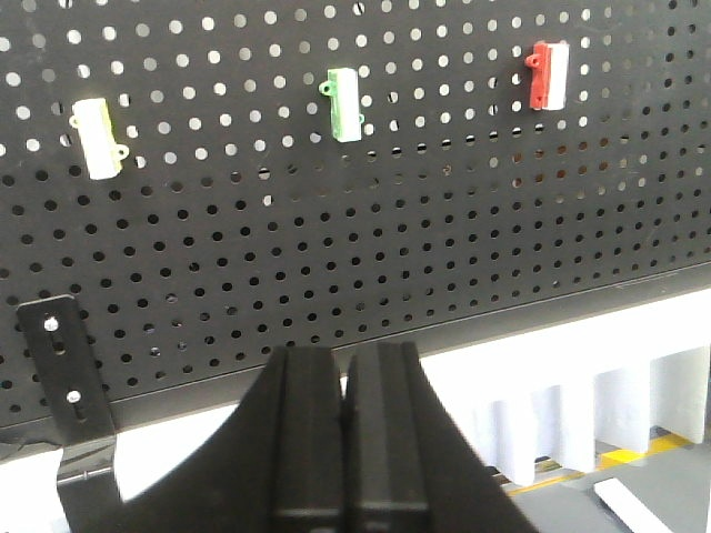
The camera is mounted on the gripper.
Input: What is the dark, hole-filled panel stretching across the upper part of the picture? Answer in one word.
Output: Pegboard
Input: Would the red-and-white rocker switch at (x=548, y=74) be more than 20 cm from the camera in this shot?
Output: Yes
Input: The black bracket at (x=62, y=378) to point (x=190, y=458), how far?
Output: ~27.0 cm
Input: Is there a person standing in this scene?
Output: No, nobody is visible.
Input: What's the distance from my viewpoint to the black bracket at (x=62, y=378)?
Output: It's 30.7 cm away.
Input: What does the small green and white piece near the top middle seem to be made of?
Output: It looks like plastic.
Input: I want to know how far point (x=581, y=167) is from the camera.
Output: Maybe 36.1 cm.
